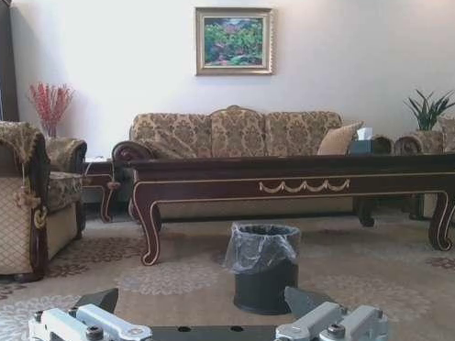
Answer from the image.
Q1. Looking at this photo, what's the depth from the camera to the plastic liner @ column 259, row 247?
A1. About 1.16 meters.

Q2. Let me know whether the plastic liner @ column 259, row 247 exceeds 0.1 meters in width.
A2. Yes.

